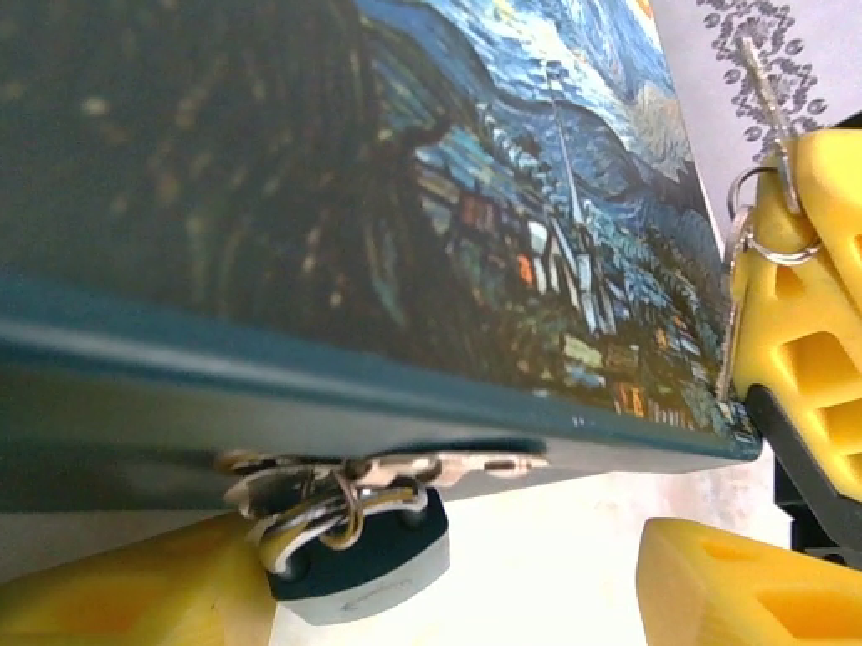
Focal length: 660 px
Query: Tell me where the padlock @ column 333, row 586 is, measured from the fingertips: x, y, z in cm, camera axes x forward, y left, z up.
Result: (-1.2, 1.6, -0.1)
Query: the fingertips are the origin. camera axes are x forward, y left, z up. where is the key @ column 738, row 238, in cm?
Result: (1.2, -4.5, 4.5)
